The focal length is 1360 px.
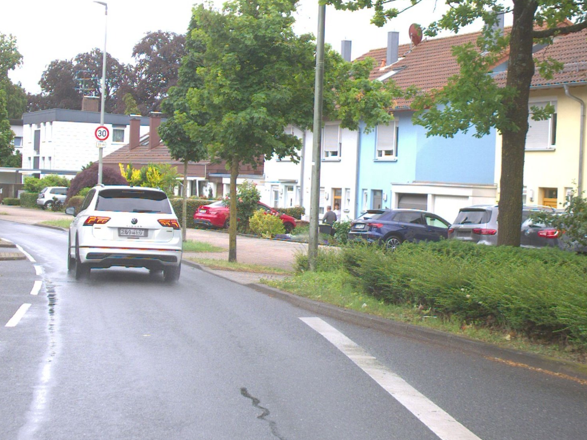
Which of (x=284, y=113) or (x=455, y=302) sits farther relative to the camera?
(x=284, y=113)

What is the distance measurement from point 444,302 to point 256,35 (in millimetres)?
16072

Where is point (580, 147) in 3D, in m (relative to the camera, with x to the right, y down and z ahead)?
(8.41, -2.12, 39.96)

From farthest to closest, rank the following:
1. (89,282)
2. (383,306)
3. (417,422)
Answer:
(89,282), (383,306), (417,422)

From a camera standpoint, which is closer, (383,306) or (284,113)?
(383,306)

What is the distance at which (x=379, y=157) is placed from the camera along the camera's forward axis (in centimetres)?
5263

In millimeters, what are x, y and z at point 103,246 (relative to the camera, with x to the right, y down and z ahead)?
(-3109, 436, 22220)

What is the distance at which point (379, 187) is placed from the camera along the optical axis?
2072 inches

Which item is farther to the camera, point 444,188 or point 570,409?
point 444,188

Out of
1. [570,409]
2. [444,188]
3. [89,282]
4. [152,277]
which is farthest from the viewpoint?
[444,188]

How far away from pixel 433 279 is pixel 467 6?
928cm

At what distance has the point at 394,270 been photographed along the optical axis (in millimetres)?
16610

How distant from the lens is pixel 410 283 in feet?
53.0

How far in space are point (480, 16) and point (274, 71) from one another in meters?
11.9

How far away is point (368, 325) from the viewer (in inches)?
622

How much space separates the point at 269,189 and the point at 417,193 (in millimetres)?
15082

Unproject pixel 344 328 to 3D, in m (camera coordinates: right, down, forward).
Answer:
(0.58, 1.23, 15.40)

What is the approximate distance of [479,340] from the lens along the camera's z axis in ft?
43.8

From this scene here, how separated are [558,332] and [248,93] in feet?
59.5

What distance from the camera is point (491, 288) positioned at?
543 inches

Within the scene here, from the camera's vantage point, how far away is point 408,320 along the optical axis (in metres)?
15.3

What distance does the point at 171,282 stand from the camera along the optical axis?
22906 mm

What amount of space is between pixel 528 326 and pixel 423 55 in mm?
45884
